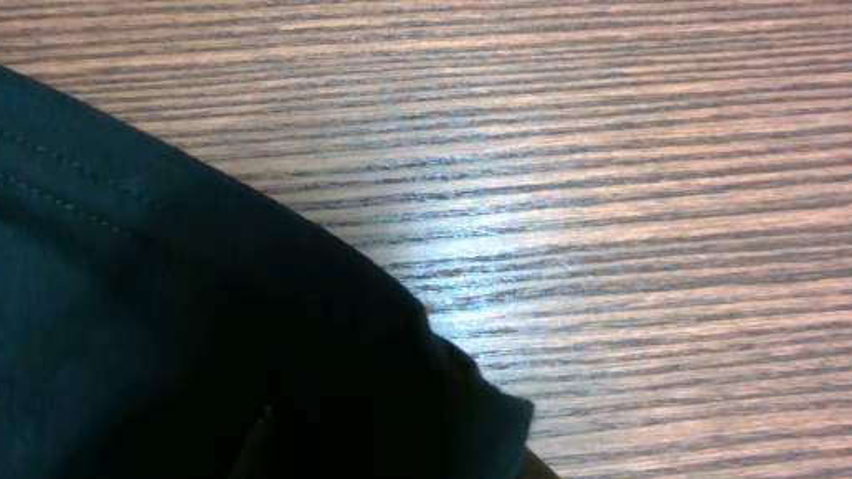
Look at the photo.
How far off is the black cloth located at (x=103, y=309) from the hand's fingertips?
=> ~5.5 cm
